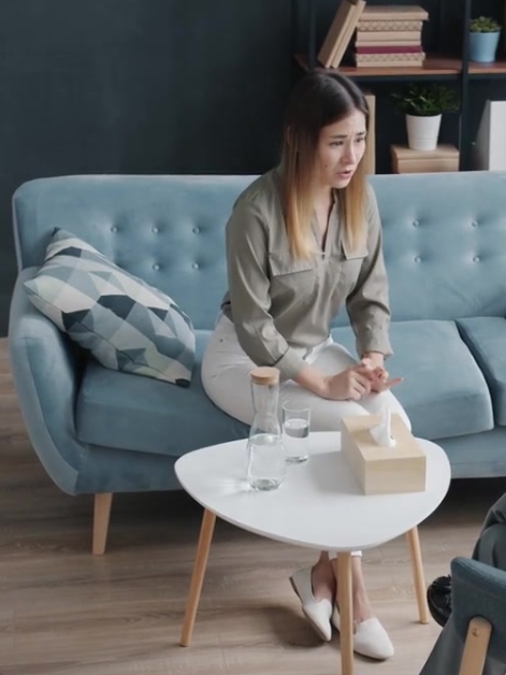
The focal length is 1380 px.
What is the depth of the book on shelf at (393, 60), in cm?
450.8
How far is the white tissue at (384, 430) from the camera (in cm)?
270.7
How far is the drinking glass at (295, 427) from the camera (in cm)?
275.8
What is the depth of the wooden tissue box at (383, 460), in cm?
266.4
